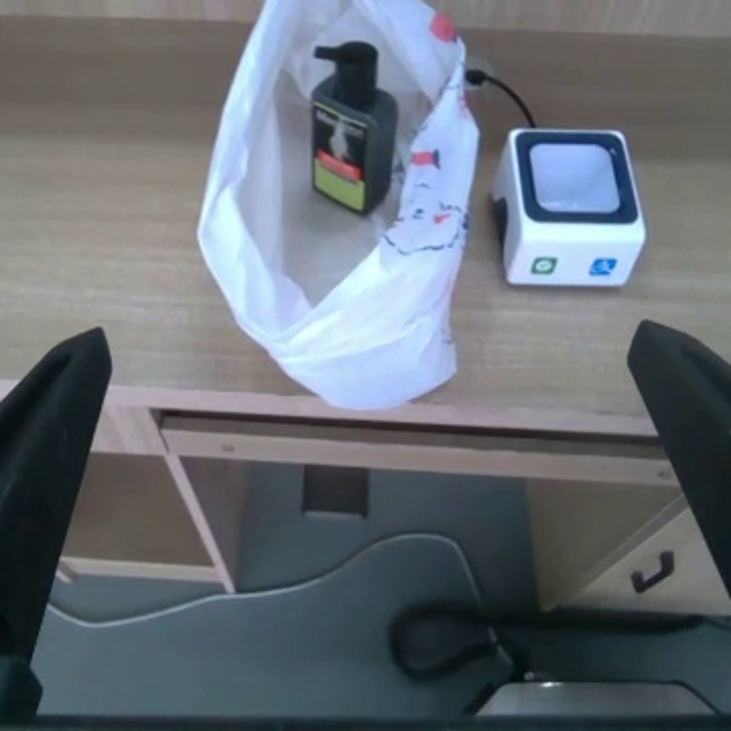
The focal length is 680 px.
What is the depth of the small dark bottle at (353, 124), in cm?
53.3
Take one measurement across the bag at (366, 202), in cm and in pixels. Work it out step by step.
Actual size: about 17.8 cm
Edges: (207, 187), (468, 213)
Size in pixels = sqrt((468 - 207)^2 + (213 - 187)^2) = 262 px
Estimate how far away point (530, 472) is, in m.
0.593
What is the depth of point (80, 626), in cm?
108.0
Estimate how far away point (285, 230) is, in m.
0.557
